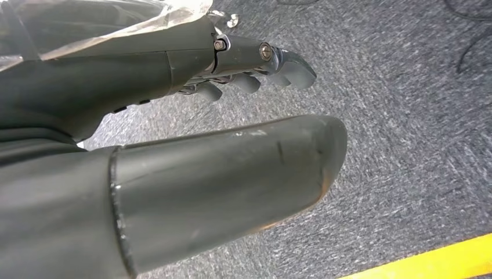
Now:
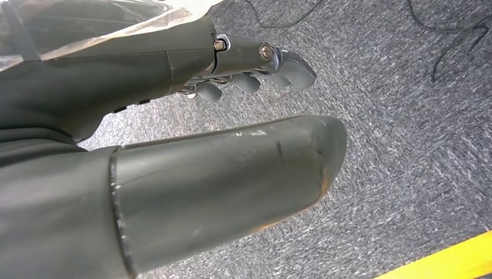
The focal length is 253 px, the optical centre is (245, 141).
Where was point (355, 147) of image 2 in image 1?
[367, 136]
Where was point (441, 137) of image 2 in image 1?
[459, 132]
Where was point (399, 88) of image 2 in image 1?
[420, 78]
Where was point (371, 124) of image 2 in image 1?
[386, 113]
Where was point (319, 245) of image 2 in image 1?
[321, 231]
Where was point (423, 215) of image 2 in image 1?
[431, 210]
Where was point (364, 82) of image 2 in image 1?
[382, 69]
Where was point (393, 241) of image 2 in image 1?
[396, 233]
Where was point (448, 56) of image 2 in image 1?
[477, 46]
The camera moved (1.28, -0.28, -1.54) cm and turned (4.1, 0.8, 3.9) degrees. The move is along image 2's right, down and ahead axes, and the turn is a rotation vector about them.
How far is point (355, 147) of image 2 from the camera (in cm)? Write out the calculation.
In image 1: (367, 136)
Lens distortion: small
Without the rotation = (367, 136) rotated by (-4.1, -0.8, -3.9) degrees = (363, 146)
Disparity in x = 363 - 355 = 8 px, too small to triangulate
Depth by eye: about 66.5 cm
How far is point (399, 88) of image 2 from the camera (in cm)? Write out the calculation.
In image 1: (420, 78)
Lens distortion: small
Without the rotation = (420, 78) rotated by (-4.1, -0.8, -3.9) degrees = (408, 86)
Disparity in x = 408 - 399 = 9 px, too small to triangulate
Depth by eye: about 62.8 cm
